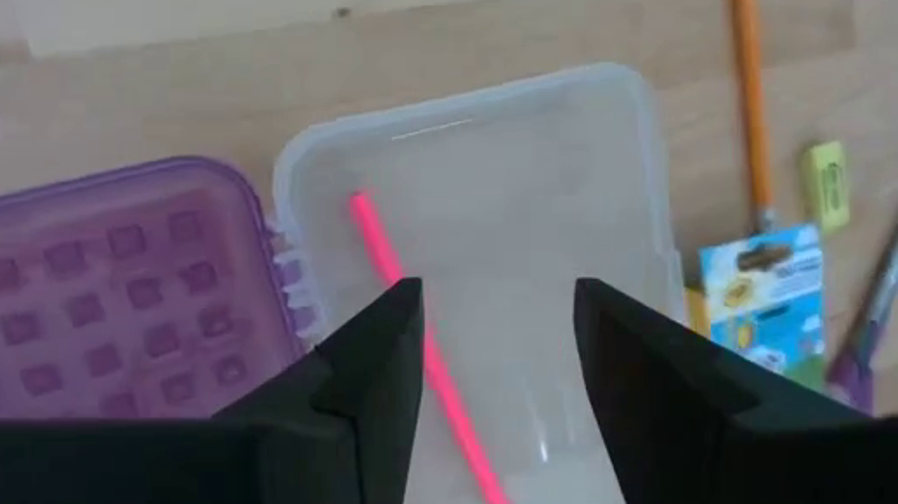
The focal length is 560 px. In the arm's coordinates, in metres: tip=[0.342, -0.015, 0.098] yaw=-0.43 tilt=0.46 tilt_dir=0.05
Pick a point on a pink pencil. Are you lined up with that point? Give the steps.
Pink pencil: pixel (380, 248)
Where the gripper would land: (369, 227)
Gap right in the picture ≈ 0.005 m
Gap up in the picture ≈ -0.008 m
Picture right, in the arm's axes = (cos(yaw), sin(yaw)) = (cos(-0.43), sin(-0.43)) = (0.909, -0.417)
Picture up, in the arm's axes = (-sin(yaw), cos(yaw)) = (0.417, 0.909)
Move = gap right × picture right + gap up × picture up = 0.005 × (0.909, -0.417) + (-0.008) × (0.417, 0.909) = (0.001, -0.009) m
Target = tip + move = (0.342, -0.015) + (0.001, -0.009) = (0.343, -0.024) m
Distance to move = √(0.001² + (-0.009)²) = 0.009 m
Lined up (within 0.02 m)? 0.009 < 0.02, so yes
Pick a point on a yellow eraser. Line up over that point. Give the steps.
Yellow eraser: pixel (822, 160)
Where the gripper would land: (369, 227)
Gap right in the picture ≈ 0.228 m
Gap up in the picture ≈ 0.019 m
Picture right, in the arm's axes = (cos(yaw), sin(yaw)) = (cos(-0.43), sin(-0.43)) = (0.909, -0.417)
Picture up, in the arm's axes = (-sin(yaw), cos(yaw)) = (0.417, 0.909)
Move = gap right × picture right + gap up × picture up = 0.228 × (0.909, -0.417) + 0.019 × (0.417, 0.909) = (0.215, -0.078) m
Target = tip + move = (0.342, -0.015) + (0.215, -0.078) = (0.557, -0.093) m
Distance to move = √(0.215² + (-0.078)²) = 0.229 m
Already lined up (within 0.02 m)? 0.229 ≥ 0.02, so no
